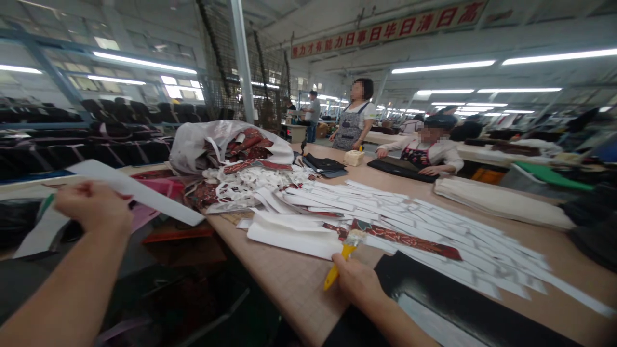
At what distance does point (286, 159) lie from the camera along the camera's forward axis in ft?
2.345

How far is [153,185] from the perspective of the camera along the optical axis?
54.7 centimetres

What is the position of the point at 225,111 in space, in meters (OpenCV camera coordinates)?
(-0.776, -0.782, 1.391)

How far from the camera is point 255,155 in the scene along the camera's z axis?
2.215 ft

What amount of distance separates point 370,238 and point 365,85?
1679mm

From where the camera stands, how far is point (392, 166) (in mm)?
1023

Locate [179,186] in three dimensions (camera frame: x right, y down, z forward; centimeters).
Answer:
(-54.1, 5.9, 62.8)

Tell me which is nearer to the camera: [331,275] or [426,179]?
[331,275]

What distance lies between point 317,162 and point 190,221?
0.722 m

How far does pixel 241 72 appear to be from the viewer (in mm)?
979

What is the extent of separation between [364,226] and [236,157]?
0.633 metres

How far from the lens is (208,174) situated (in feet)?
2.077

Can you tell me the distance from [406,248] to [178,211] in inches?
23.94

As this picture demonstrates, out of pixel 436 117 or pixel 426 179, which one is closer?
pixel 426 179

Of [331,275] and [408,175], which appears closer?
[331,275]

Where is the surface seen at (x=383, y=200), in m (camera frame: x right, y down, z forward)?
(0.309, 0.140, 0.637)

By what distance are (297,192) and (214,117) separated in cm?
141.1

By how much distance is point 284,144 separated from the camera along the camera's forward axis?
0.751 metres

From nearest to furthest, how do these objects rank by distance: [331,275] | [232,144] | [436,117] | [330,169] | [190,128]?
[331,275], [190,128], [232,144], [330,169], [436,117]

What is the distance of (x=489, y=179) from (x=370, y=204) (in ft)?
7.039

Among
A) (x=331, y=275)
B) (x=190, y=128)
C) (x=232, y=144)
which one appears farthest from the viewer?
(x=232, y=144)

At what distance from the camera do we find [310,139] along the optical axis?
14.298 feet

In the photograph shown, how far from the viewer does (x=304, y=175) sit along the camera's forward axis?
2.378 ft
